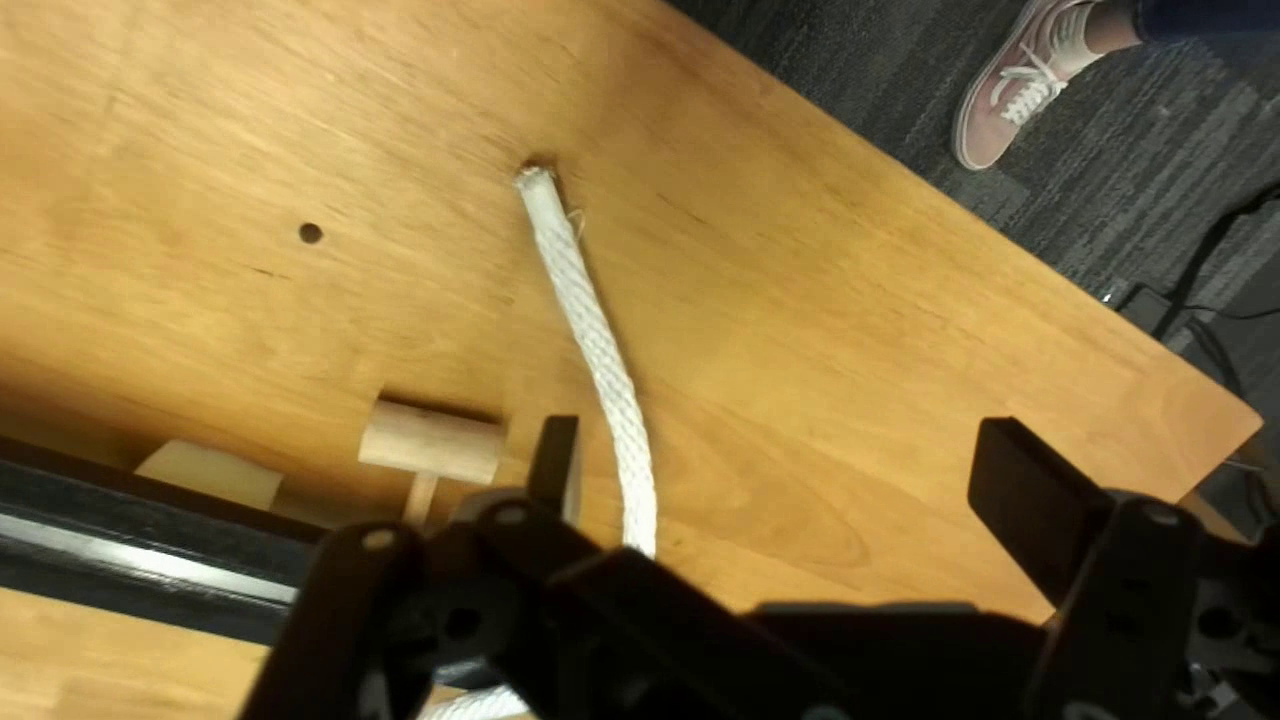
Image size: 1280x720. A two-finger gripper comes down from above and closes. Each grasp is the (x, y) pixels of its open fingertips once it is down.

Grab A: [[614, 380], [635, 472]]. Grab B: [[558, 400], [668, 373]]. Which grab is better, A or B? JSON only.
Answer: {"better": "B", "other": "too_narrow"}

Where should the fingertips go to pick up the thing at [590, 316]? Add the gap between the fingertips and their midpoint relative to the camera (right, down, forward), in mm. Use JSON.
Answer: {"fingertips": [[572, 383], [645, 362]], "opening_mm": 38, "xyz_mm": [-17, 4, 365]}

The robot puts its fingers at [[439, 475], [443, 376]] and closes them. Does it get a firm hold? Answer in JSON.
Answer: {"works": true}

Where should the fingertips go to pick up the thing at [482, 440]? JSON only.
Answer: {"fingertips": [[347, 419], [521, 434]]}

